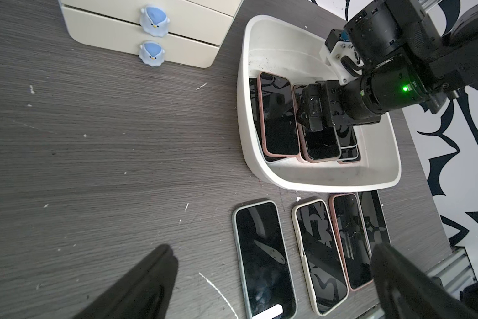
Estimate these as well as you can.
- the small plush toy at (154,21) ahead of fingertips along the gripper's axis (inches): 7.9
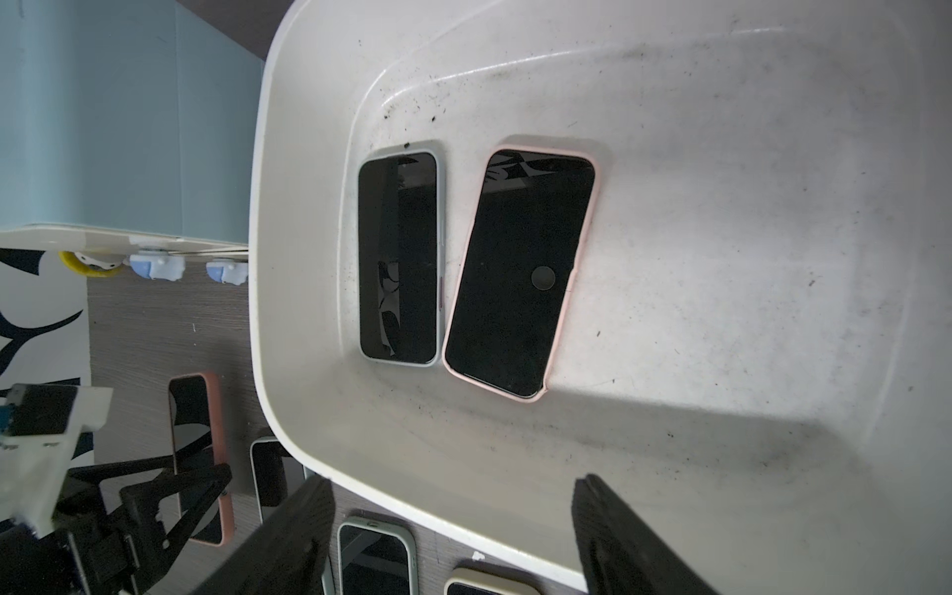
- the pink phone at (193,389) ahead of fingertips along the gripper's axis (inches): 7.9
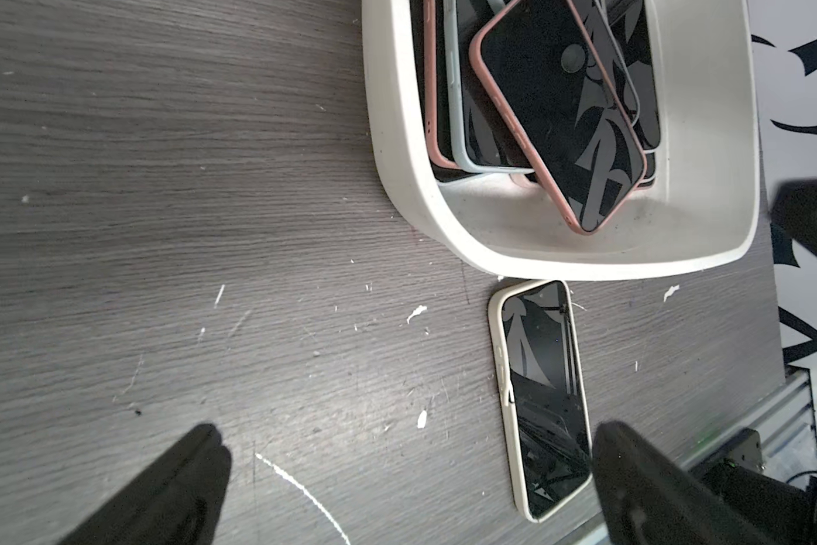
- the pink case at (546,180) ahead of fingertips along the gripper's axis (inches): 6.7
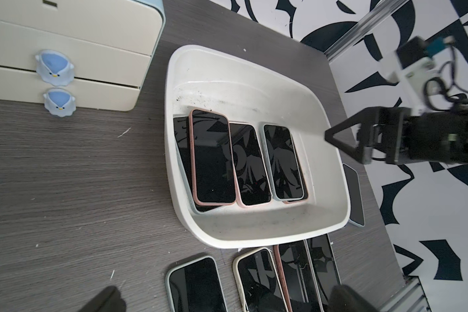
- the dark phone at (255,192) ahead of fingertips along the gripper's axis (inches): 10.7
